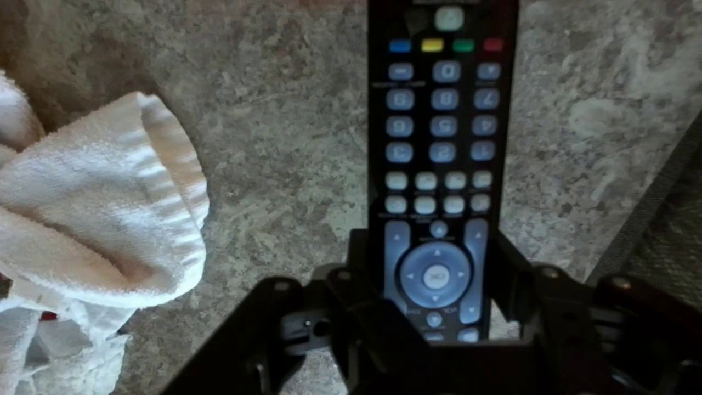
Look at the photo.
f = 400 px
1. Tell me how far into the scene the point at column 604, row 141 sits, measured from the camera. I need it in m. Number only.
0.205
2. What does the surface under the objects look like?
It is a mottled grey, stone-like surface.
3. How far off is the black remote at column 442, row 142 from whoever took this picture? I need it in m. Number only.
0.135
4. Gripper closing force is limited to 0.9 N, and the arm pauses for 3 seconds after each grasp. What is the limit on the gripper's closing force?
0.9 N
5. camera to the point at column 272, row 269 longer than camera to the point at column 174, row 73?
yes
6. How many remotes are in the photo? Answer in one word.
One
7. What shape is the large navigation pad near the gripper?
It is round, like a ring with a button in the middle.
